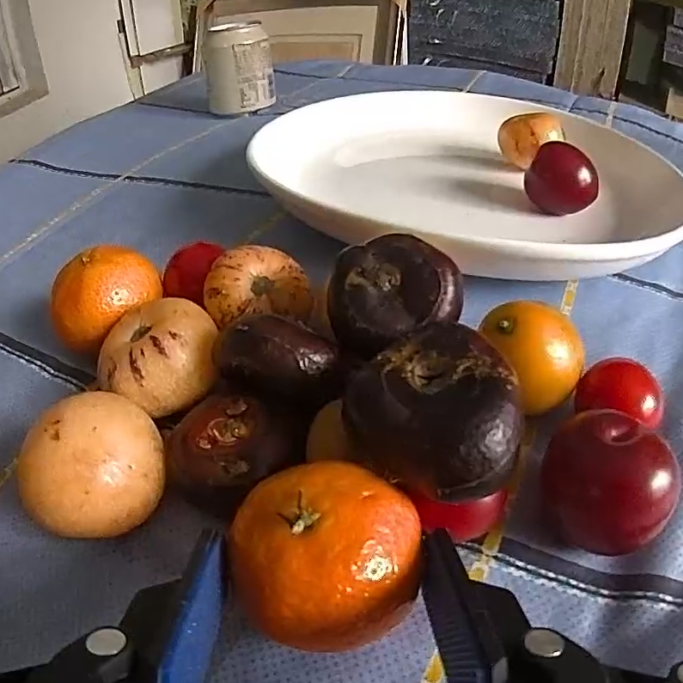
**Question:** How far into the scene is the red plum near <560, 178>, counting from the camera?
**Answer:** About 231 mm

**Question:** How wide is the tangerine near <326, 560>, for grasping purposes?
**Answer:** About 42 mm

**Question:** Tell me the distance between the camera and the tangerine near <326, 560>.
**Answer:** About 102 mm

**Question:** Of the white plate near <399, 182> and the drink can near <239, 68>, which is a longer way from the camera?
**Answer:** The drink can

